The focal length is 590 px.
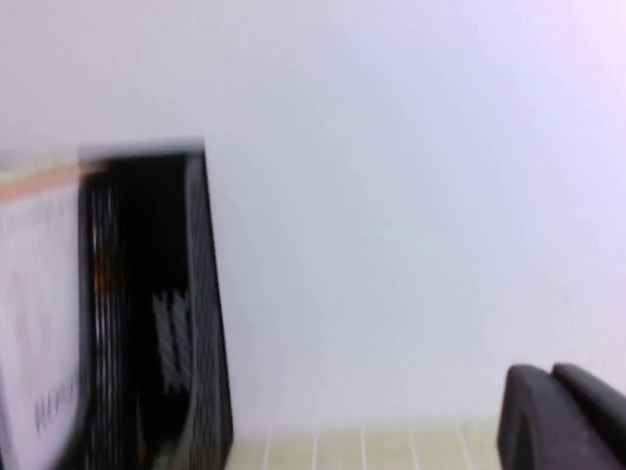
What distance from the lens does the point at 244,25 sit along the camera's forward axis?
51.9cm

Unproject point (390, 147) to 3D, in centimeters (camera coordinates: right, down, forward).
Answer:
(7.8, -8.6, 53.8)

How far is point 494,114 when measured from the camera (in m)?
0.529

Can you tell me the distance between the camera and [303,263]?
0.563 metres

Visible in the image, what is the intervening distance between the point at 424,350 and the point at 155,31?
1.262 feet

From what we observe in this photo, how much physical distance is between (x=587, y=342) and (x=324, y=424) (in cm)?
26.3

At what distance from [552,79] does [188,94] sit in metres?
0.321

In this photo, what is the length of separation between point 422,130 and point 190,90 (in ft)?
0.694

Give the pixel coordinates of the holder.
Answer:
[157, 313]

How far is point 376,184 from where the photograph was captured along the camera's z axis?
546 millimetres

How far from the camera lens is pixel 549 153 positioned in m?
0.535

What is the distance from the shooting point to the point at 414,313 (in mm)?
569

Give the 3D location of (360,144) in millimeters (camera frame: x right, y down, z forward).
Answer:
(50, -89, 538)

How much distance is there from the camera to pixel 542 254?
0.555 meters

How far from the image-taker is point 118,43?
52.6 cm
